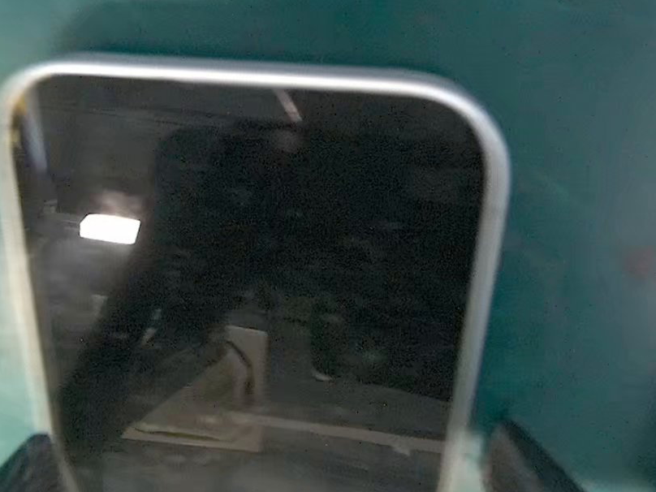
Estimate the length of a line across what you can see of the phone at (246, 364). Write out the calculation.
True size ≈ 8.0 cm
Edges: (25, 364), (480, 364)
Apparent size = 480 − 25 = 455 px
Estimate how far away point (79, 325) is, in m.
0.096
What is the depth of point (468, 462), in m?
0.094
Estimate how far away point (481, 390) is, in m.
0.091
